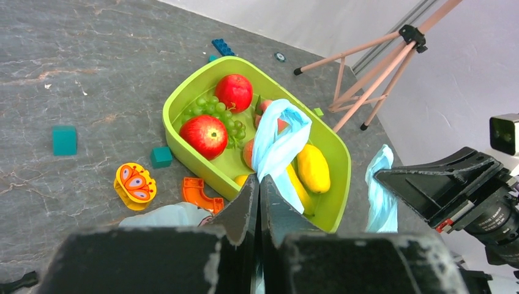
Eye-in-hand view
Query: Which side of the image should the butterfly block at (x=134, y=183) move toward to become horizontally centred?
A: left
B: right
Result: B
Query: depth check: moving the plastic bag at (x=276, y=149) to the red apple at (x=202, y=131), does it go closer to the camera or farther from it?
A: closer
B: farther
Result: B
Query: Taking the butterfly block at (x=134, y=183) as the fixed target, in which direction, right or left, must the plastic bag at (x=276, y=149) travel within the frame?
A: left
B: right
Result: A
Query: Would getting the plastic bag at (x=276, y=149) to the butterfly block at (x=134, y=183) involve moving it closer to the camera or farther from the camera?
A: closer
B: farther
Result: B
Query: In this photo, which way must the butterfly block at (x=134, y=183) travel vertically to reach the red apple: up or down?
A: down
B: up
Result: B
